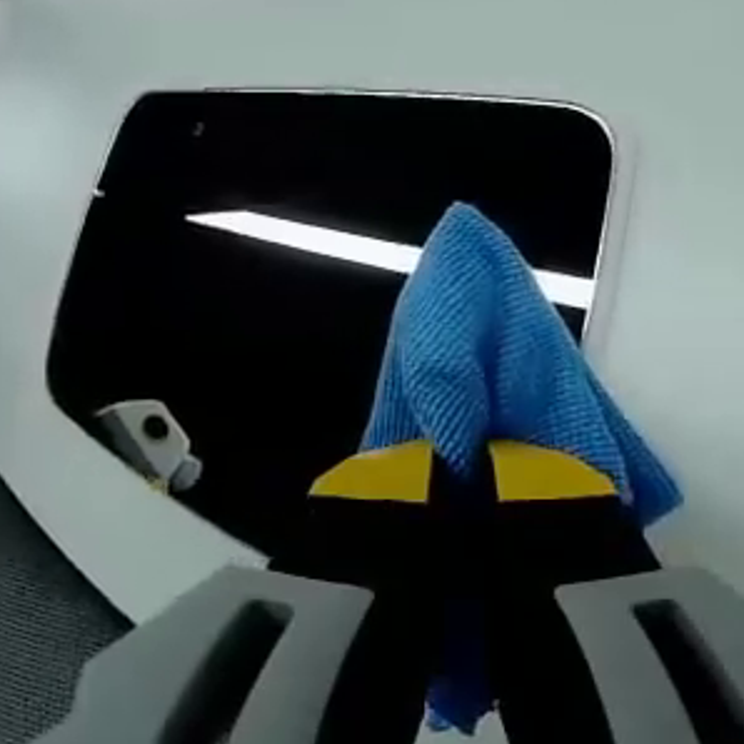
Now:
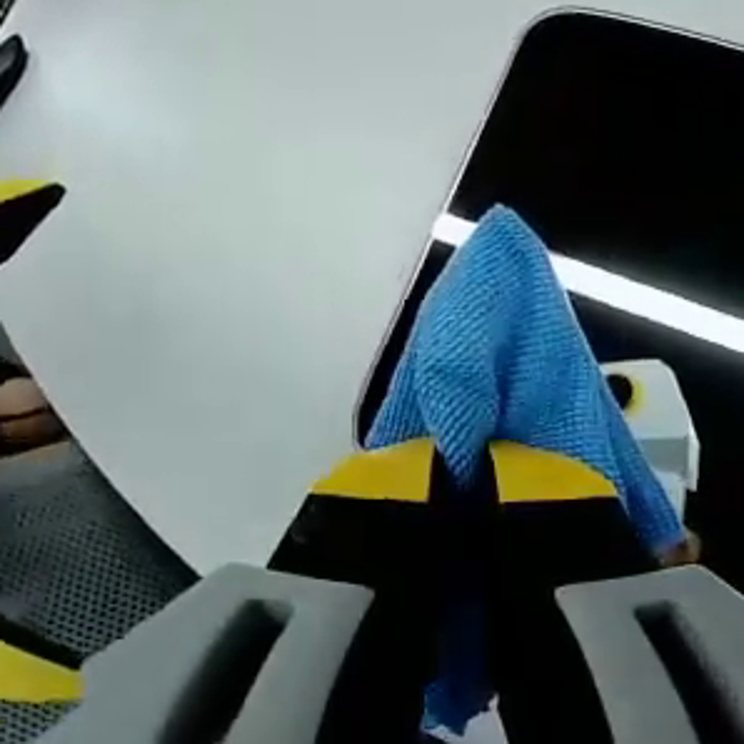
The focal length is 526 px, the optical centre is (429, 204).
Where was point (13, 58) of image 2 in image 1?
out of view
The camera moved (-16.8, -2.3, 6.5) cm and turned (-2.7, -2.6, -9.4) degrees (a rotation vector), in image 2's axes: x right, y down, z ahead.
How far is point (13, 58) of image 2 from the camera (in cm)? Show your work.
Match in image 1: out of view, so can't triangulate
Depth: about 33.3 cm
